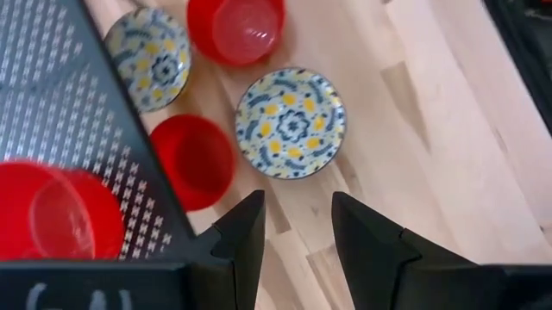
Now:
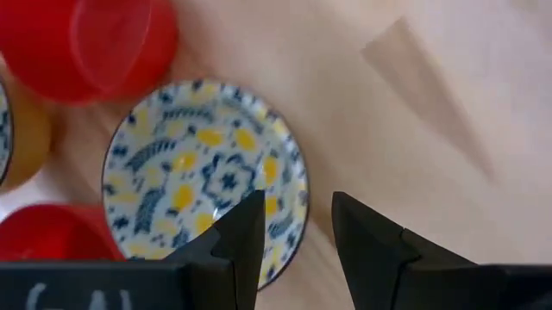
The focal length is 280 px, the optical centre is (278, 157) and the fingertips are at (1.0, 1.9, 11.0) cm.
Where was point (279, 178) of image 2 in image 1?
[323, 128]
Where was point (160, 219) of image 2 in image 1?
[254, 137]
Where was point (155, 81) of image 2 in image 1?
[260, 62]
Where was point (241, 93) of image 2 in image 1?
[323, 80]
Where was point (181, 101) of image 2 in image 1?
[287, 77]
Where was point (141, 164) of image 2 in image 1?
[253, 104]
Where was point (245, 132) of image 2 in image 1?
[310, 100]
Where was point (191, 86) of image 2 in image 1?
[297, 71]
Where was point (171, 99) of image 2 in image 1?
[283, 75]
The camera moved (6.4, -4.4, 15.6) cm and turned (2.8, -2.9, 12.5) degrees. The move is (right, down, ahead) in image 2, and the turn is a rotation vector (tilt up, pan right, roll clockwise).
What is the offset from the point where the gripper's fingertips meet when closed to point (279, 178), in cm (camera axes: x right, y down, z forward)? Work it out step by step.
Match in image 1: (323, 128)
Lens distortion: small
Without the rotation = (323, 128) rotated by (-2.8, 2.9, -12.5) degrees = (331, 131)
Parallax in x = 331 - 279 = 52 px
Pixels from centre = 331 - 278 = 53 px
Depth = (focal length × move right - pixels from centre × move ahead) / parallax = (280 × 6.4 - 53 × 15.6) / 52 = (1792 - 826.8) / 52 = 965.2 / 52 = 18.6 cm
Right of the camera = (x - centre x) × depth / focal length = (279 - 278) × 18.6 / 280 = 0.1 cm
Down from the camera = (y - centre y) × depth / focal length = (178 - 157) × 18.6 / 280 = 1.4 cm
Offset = (right, down, depth) - fingertips = (0.1, 1.4, 18.6) - (1.0, 1.9, 11.0) = (-0.9, -0.5, 7.6) cm
Would the fingertips close on that exact spot? no
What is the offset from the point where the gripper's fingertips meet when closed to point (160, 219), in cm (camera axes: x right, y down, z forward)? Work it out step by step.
Match in image 1: (254, 137)
Lens distortion: small
Without the rotation = (254, 137) rotated by (-2.8, 2.9, -12.5) degrees = (266, 155)
Parallax in x = 266 - 160 = 106 px
Pixels from centre = 266 - 278 = -12 px
Depth = (focal length × move right - pixels from centre × move ahead) / parallax = (280 × 6.4 - (-12) × 15.6) / 106 = (1792 - (-187.2)) / 106 = 1979.2 / 106 = 18.7 cm
Right of the camera = (x - centre x) × depth / focal length = (160 - 278) × 18.7 / 280 = -7.9 cm
Down from the camera = (y - centre y) × depth / focal length = (219 - 157) × 18.7 / 280 = 4.1 cm
Offset = (right, down, depth) - fingertips = (-7.9, 4.1, 18.7) - (1.0, 1.9, 11.0) = (-8.9, 2.2, 7.7) cm
Would the fingertips close on that exact spot? no
